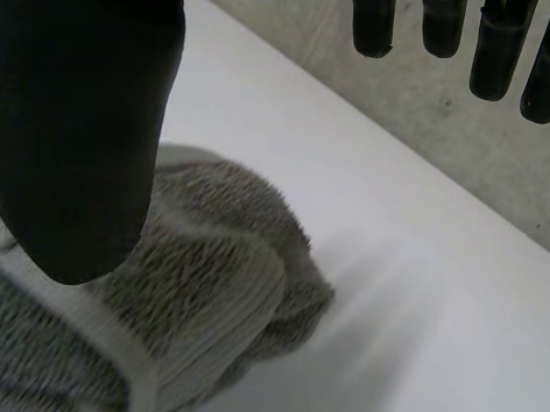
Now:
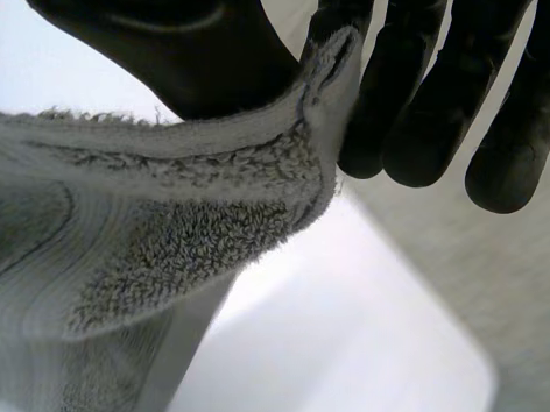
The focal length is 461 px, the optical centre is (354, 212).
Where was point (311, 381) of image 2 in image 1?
[527, 393]
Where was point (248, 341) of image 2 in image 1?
[426, 347]
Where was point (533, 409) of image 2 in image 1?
out of view
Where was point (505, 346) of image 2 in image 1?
out of view
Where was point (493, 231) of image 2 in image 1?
out of view
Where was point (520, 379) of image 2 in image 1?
out of view
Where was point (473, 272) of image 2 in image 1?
out of view
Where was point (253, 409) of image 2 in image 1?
out of view
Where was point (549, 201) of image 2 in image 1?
out of view
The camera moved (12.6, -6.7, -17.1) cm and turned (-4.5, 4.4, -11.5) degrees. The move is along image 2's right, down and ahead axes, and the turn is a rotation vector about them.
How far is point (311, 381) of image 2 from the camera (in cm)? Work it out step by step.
Match in image 1: (527, 393)
Lens distortion: small
With the camera's turn undone = (527, 393) rotated by (4.5, -4.4, 11.5) degrees = (450, 375)
Shift in x = 450 - 311 = 139 px
Pixels from centre = 450 - 354 = 96 px
Depth = (focal length · move right - pixels from centre · move ahead) / shift = (461 · 12.6 - 96 · (-17.1)) / 139 = (5808.6 - (-1641.6)) / 139 = 7450.2 / 139 = 53.6 cm
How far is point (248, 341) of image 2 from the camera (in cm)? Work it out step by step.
Match in image 1: (426, 347)
Lens distortion: small
With the camera's turn undone = (426, 347) rotated by (4.5, -4.4, 11.5) degrees = (365, 316)
Shift in x = 365 - 248 = 117 px
Pixels from centre = 365 - 354 = 11 px
Depth = (focal length · move right - pixels from centre · move ahead) / shift = (461 · 12.6 - 11 · (-17.1)) / 117 = (5808.6 - (-188.1)) / 117 = 5996.7 / 117 = 51.3 cm
